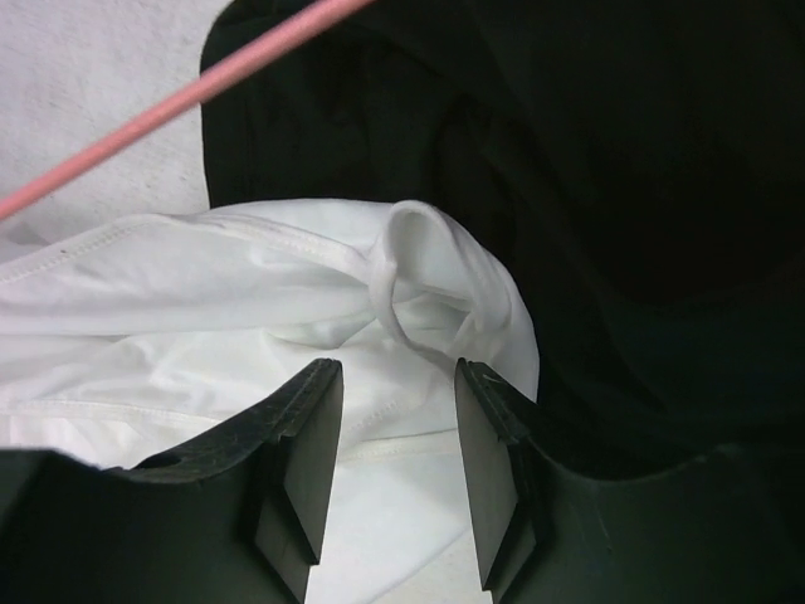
- To get to the white cloth at (152, 326), must the black garment at (613, 144) move right or left in the picture?
[A] left
[B] right
- A
- With respect to the camera, is the black garment at (613, 144) moved farther or closer when it's brought to the white cloth at (152, 326)?
[A] farther
[B] closer
- A
- On the screen, to get to the white cloth at (152, 326), which vertical direction does the black garment at (613, 144) need to take?
[A] up
[B] down
- B
